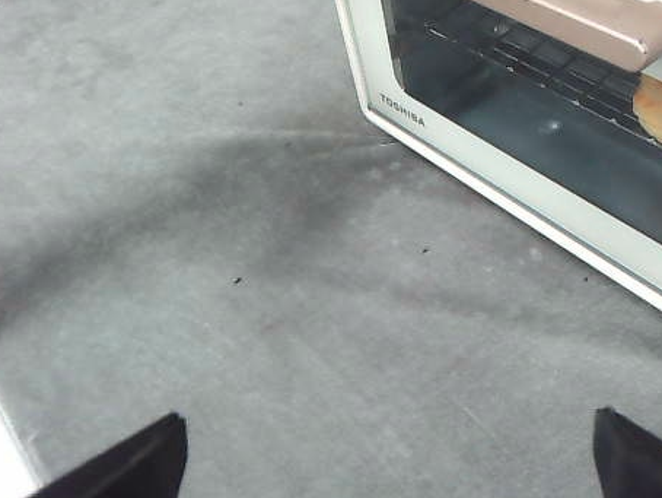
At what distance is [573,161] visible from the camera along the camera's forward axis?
404mm

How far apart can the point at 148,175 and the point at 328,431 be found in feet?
0.830

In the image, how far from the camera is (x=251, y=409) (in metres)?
0.370

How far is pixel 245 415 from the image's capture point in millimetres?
368

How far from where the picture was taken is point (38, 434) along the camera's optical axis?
39.0cm

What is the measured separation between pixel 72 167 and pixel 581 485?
42.5 centimetres

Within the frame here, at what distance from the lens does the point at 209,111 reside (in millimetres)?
535

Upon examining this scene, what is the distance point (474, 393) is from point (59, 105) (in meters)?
0.430

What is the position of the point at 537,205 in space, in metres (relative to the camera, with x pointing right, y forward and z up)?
(0.118, 0.368, 0.025)

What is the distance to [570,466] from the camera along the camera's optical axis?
31.3 centimetres

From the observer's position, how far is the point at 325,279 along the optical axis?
1.355ft

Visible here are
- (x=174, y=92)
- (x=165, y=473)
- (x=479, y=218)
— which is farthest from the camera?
(x=174, y=92)

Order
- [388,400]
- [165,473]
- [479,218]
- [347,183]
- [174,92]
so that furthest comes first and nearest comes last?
[174,92] > [347,183] > [479,218] > [388,400] > [165,473]

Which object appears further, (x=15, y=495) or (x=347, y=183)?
(x=347, y=183)

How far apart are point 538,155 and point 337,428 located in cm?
21.2

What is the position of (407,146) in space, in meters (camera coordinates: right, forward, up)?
(0.054, 0.467, 0.073)

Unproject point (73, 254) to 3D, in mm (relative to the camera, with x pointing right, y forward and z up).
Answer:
(-176, 471, -4)

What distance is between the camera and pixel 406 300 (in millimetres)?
391

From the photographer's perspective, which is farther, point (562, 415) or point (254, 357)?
point (254, 357)

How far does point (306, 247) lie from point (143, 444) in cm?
32.6

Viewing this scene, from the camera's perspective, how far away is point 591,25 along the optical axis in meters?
0.218

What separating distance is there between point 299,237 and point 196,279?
0.072 meters
